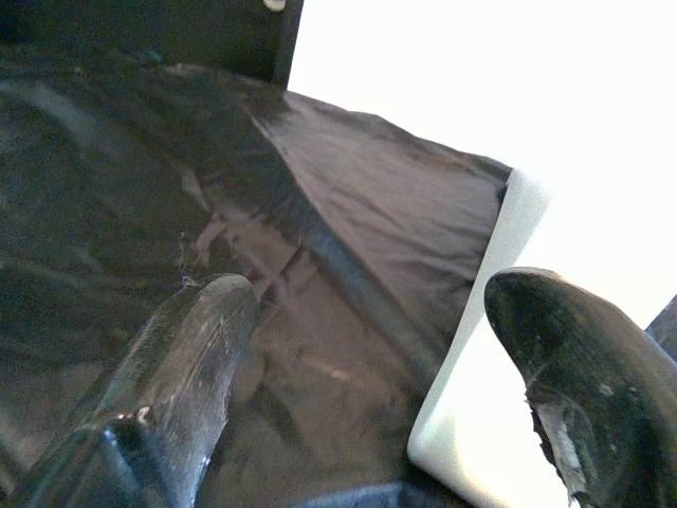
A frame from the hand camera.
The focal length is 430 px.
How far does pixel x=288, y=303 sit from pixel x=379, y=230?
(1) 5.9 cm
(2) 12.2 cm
2
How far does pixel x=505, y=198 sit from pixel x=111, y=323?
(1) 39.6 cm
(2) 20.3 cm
1
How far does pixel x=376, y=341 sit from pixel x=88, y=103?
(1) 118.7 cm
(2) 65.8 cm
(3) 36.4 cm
3
